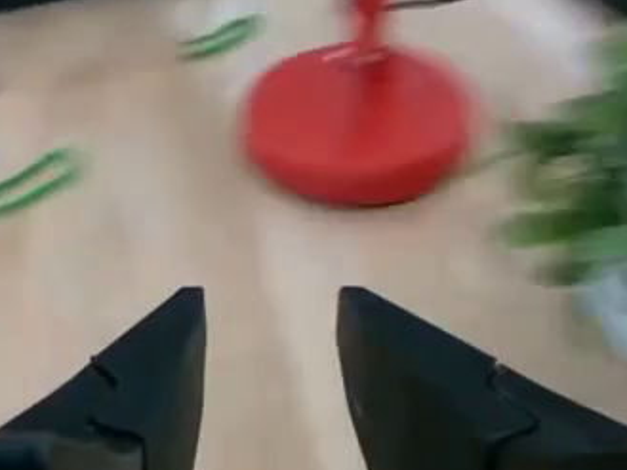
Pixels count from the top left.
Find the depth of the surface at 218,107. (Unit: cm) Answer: 43.8 centimeters.
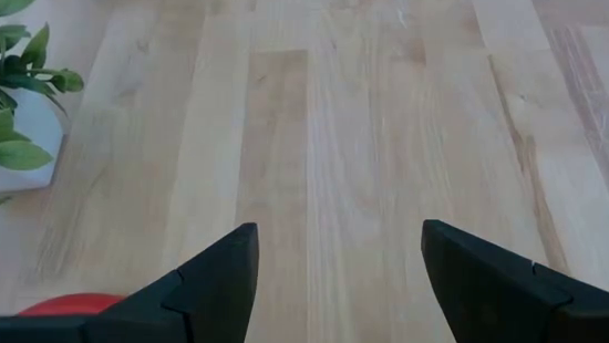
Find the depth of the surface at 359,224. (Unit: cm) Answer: 22.4 centimeters.
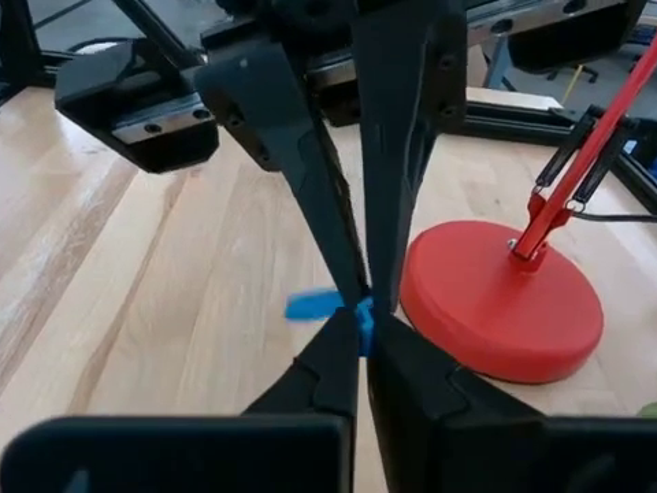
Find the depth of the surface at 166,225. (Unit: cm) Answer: 36.1 centimeters.
